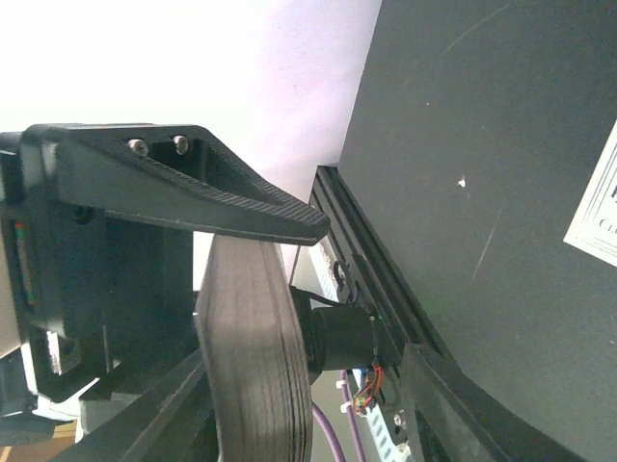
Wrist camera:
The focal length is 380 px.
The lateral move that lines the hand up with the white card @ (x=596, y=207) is 0.127 m right.
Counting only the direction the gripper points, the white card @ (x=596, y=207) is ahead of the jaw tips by 0.086 m.
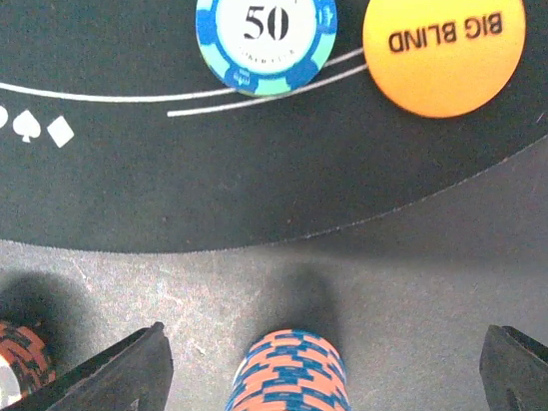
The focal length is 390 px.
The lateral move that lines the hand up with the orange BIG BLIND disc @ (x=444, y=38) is 0.035 m right.
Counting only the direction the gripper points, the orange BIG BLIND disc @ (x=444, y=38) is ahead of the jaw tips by 0.057 m.
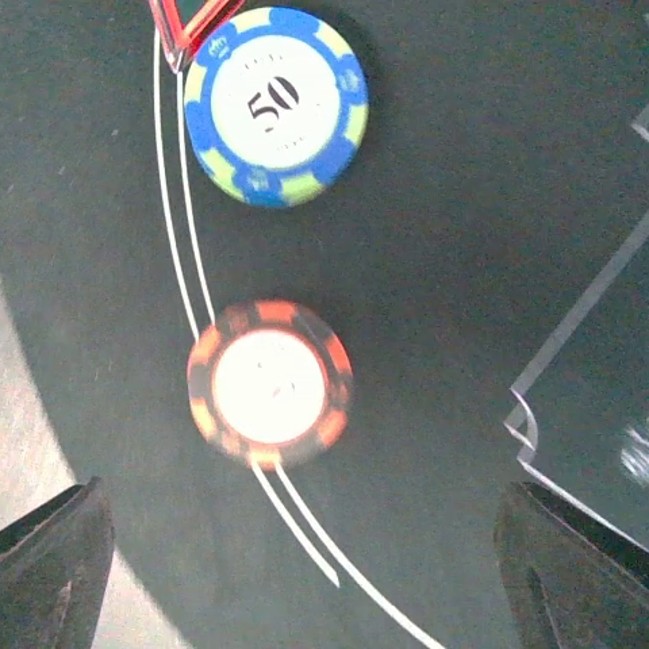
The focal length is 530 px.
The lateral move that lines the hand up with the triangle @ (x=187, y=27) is 0.027 m left.
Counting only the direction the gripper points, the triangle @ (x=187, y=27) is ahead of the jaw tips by 0.066 m.
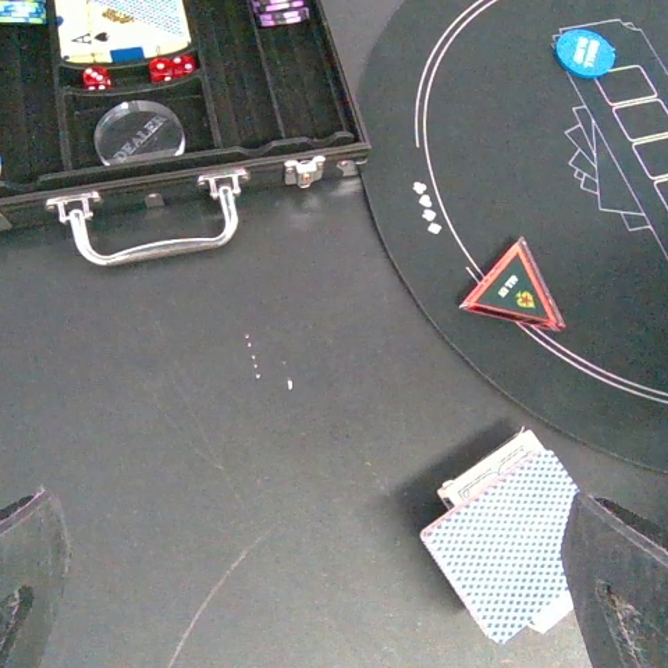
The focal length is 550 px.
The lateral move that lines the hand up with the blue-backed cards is 0.102 m right.
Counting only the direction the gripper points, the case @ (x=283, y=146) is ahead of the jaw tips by 0.303 m.
